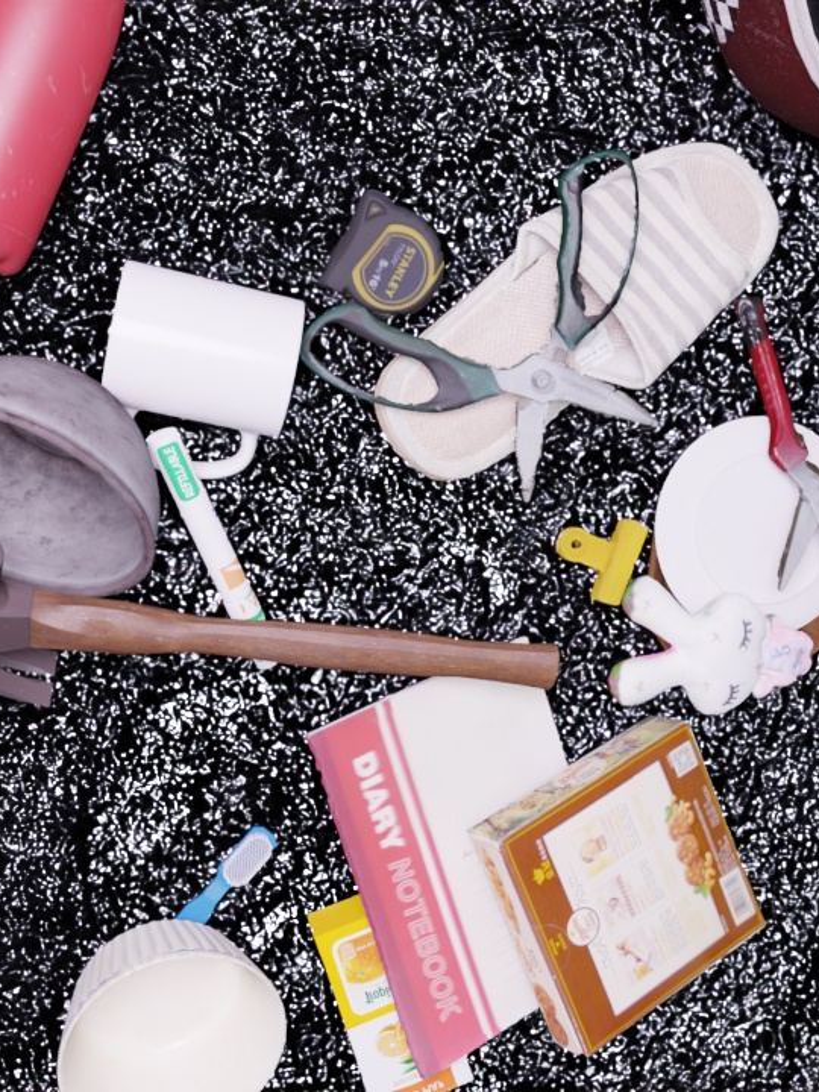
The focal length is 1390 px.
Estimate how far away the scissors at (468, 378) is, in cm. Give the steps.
Edges: (303, 363), (633, 164)
True size across the view ~ 21.2 cm
Size in the image = sqrt((633 - 303)**2 + (363 - 164)**2) = 385 px
Distance from the camera = focal length * true size / size in the image = 1390 * 21.2 / 385 = 76.5 cm
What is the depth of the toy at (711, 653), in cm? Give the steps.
Edges: (612, 669), (810, 668)
True size across the view ~ 11.6 cm
Size in the image = sqrt((810 - 612)**2 + (669 - 668)**2) = 198 px
Distance from the camera = focal length * true size / size in the image = 1390 * 11.6 / 198 = 81.4 cm
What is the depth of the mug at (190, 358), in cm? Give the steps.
Edges: (241, 286), (197, 477)
True size across the view ~ 10.4 cm
Size in the image = sqrt((241 - 197)**2 + (477 - 286)**2) = 196 px
Distance from the camera = focal length * true size / size in the image = 1390 * 10.4 / 196 = 73.8 cm
